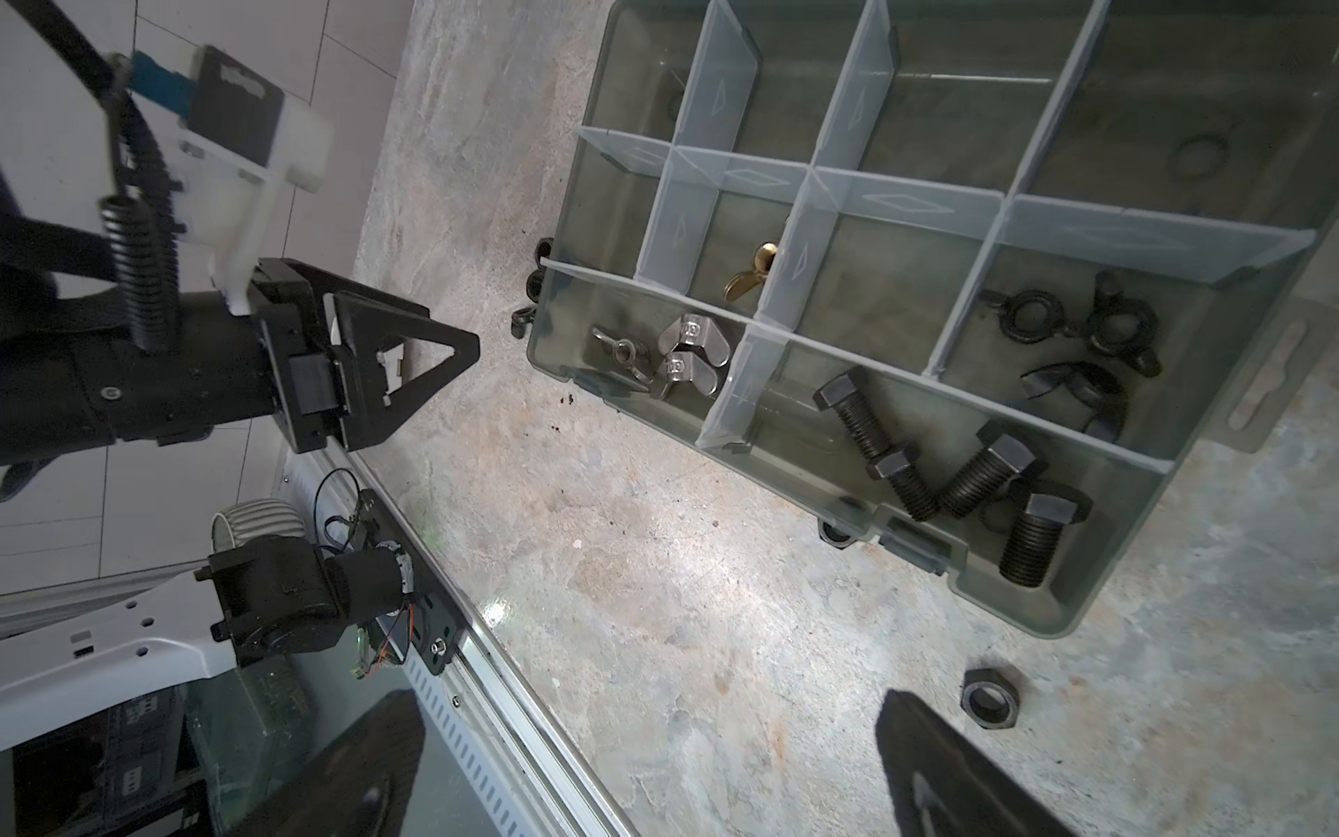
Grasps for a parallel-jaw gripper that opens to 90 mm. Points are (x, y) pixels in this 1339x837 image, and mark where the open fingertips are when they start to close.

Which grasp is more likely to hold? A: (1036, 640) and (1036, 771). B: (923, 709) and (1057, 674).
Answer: B

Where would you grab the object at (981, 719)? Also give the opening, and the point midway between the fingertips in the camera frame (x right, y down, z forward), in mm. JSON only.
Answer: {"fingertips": [[932, 685], [1049, 704]], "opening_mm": 44, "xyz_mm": [157, 105, 216]}

